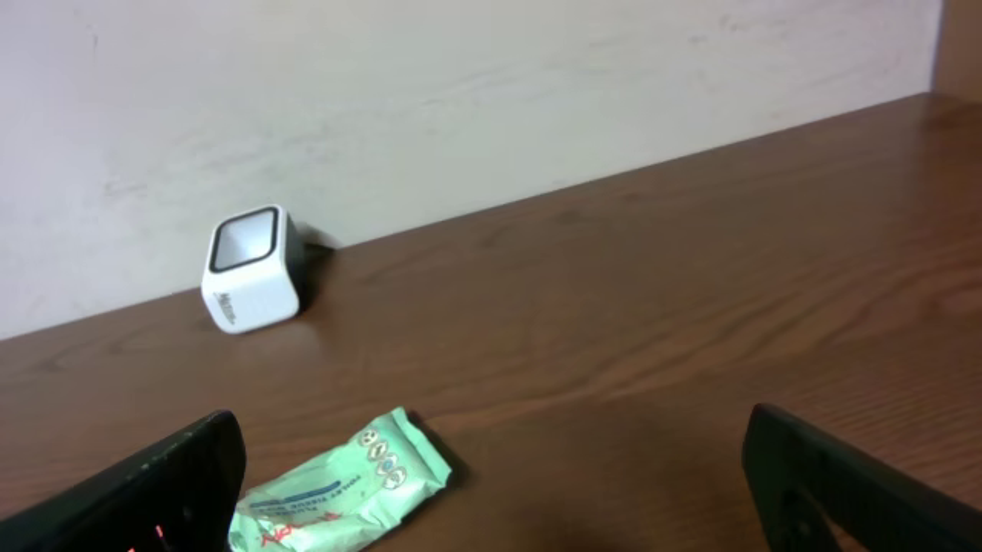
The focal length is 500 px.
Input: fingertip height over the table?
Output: about 16.6 cm
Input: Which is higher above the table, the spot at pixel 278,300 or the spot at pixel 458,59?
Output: the spot at pixel 458,59
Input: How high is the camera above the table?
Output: about 24.2 cm
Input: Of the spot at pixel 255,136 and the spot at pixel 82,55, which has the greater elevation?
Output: the spot at pixel 82,55
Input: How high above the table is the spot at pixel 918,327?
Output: about 0.0 cm
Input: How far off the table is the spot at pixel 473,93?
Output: about 13.5 cm
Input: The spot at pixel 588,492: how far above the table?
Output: about 0.0 cm
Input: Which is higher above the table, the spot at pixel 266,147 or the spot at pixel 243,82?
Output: the spot at pixel 243,82
